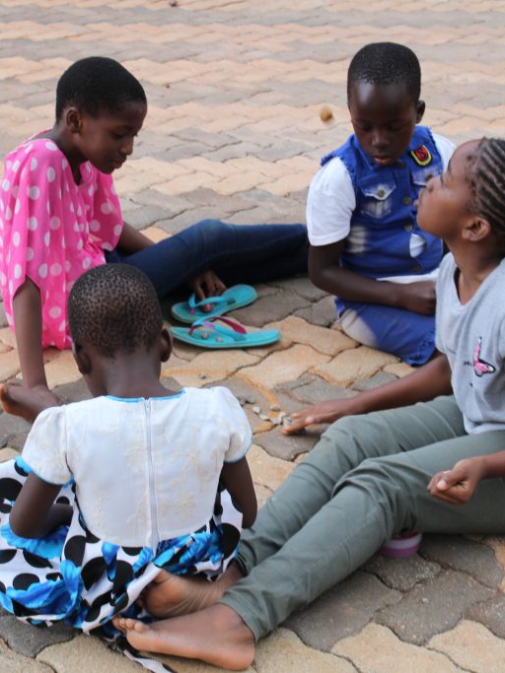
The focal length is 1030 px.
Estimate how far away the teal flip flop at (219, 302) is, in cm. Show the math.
Edge pixels: (171, 314), (257, 292)
Actual size ≈ 32.9 cm
Apparent size = √((257 - 171)² + (314 - 292)²) = 89 px
Distance from the camera = focal length × actual size / apparent size = 1030 × 32.9 / 89 = 380.8 cm
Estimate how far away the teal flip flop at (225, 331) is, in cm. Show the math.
Edge pixels: (171, 333), (281, 333)
Actual size ≈ 38.1 cm
Apparent size = 281 - 171 = 110 px
Distance from the camera = focal length × actual size / apparent size = 1030 × 38.1 / 110 = 356.8 cm
